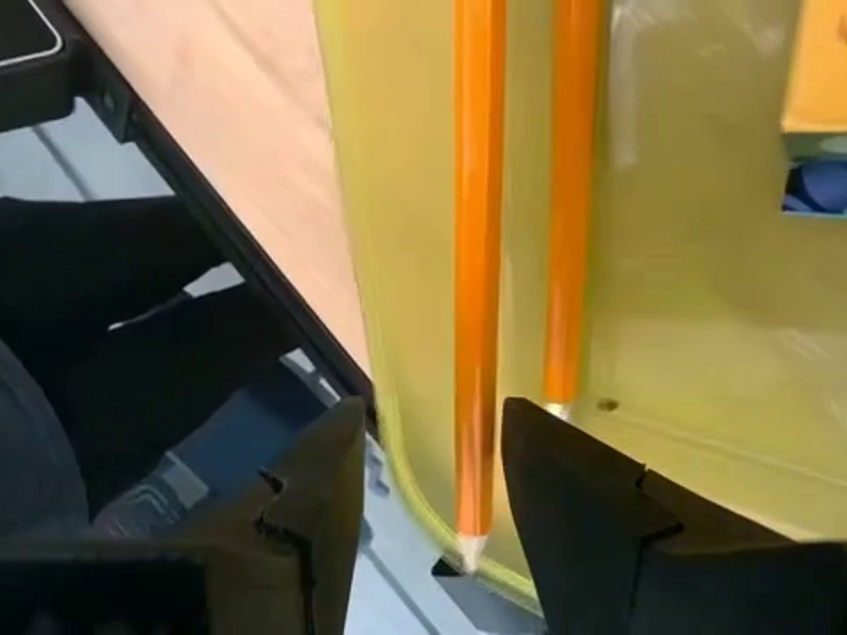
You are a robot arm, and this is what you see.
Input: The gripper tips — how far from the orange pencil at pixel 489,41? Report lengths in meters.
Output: 0.065 m
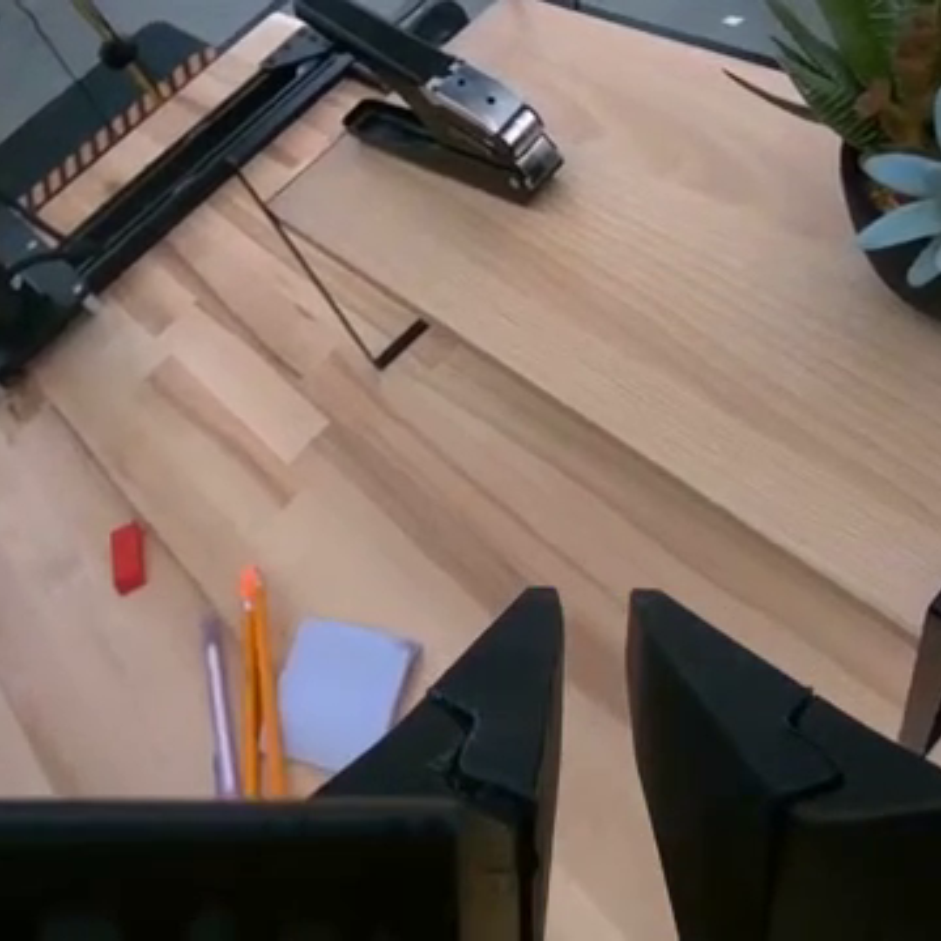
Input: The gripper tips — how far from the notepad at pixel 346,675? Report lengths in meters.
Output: 0.384 m
